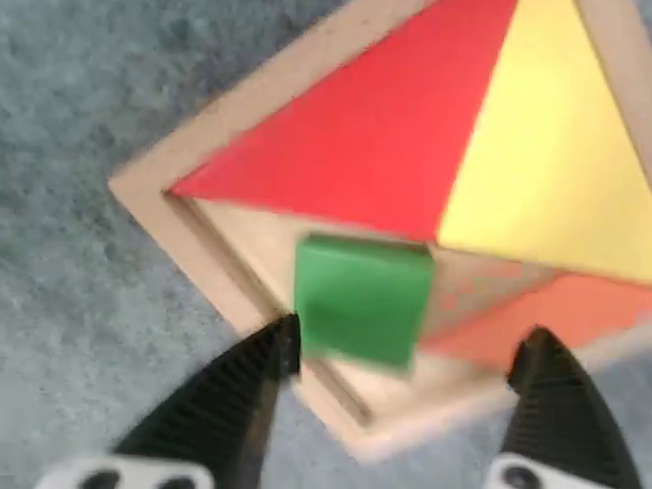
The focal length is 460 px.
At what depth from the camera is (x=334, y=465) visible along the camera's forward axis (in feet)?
0.583

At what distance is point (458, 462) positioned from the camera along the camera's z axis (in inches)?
6.98

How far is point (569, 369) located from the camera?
99 mm

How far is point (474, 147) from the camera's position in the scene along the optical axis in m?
0.114

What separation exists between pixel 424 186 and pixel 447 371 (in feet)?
0.228

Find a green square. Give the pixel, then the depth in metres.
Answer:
(363, 297), 0.130 metres

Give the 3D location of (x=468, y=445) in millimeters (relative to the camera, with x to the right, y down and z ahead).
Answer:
(55, 77, 174)

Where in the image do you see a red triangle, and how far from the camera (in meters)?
(367, 131), 0.113 meters

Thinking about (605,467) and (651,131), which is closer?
(605,467)

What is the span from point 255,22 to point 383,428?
0.446ft

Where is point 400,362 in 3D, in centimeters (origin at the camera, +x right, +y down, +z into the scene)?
(2.4, 3.7, 13.9)

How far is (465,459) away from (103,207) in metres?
0.156

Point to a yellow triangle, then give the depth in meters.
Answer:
(550,172), 0.117 meters

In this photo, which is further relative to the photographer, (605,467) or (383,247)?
(383,247)

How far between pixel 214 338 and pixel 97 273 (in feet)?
0.135

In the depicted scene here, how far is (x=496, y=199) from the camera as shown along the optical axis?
120 millimetres

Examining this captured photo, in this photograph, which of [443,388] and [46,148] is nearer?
[46,148]

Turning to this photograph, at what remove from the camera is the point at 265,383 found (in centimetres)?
10.0

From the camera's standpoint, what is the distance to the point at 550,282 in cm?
13.2

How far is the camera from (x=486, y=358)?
0.146 m
